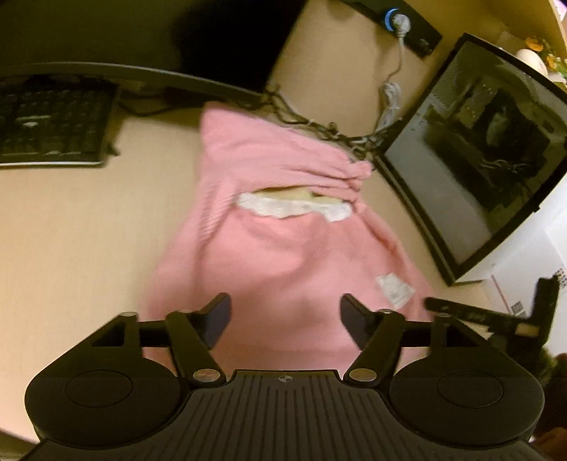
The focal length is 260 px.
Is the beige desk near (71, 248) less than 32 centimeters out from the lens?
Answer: Yes.
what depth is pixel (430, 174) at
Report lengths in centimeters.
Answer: About 49.3 centimeters.
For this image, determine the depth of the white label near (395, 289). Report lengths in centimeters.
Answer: About 33.2 centimeters.
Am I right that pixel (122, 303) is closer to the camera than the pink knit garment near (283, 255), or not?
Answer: Yes.
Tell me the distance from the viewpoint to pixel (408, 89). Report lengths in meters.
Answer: About 0.550 meters.
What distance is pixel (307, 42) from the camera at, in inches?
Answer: About 17.5 inches.
